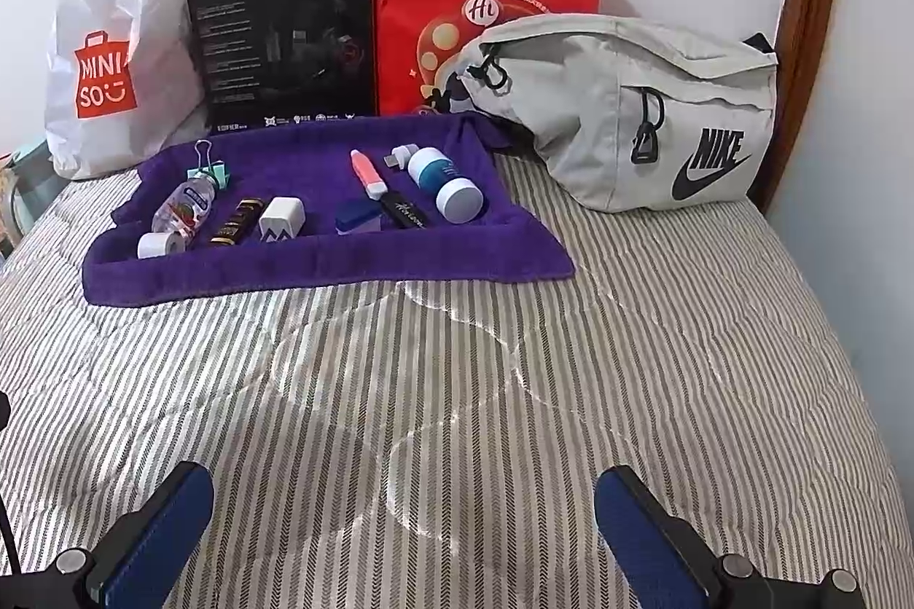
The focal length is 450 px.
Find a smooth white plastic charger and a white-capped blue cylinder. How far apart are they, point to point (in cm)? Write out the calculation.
Smooth white plastic charger: pixel (280, 219), depth ~ 32.1 cm
White-capped blue cylinder: pixel (444, 182), depth ~ 33.6 cm
Difference in the image plane ~ 12.9 cm
Depth difference = 33.6 - 32.1 = 1.5 cm
Straight-line distance = sqrt(difference in the image plane**2 + depth difference**2) = sqrt(12.9**2 + 1.5**2) = 13.0 cm
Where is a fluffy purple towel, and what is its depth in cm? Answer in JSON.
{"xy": [322, 264], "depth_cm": 29.9}
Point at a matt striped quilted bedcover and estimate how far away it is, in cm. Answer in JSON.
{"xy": [469, 425], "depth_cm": 24.1}
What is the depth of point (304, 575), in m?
0.189
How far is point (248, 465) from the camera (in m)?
0.226
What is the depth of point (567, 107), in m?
0.327
